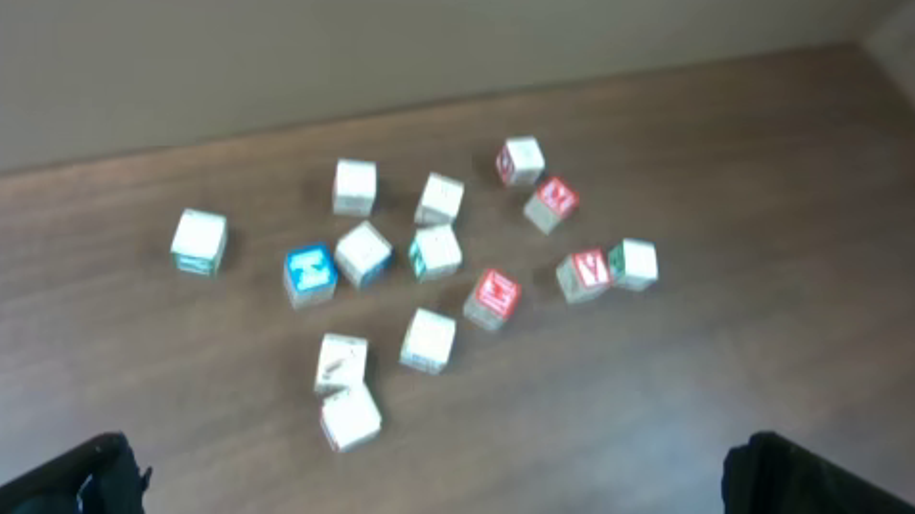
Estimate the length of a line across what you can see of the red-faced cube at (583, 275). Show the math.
True span ~ 4.1 cm
Edges: (560, 285), (606, 267)
Span in the image = sqrt((606 - 560)**2 + (285 - 267)**2) = 49 px
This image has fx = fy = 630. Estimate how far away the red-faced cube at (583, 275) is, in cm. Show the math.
Distance from the camera = focal length * true span / span in the image = 630 * 4.1 / 49 = 52.7 cm
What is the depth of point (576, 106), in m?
0.638
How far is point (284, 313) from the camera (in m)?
0.459
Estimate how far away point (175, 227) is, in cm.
46.7
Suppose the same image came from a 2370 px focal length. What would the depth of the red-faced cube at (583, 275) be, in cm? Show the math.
Distance from the camera = focal length * true span / span in the image = 2370 * 4.1 / 49 = 198.3 cm
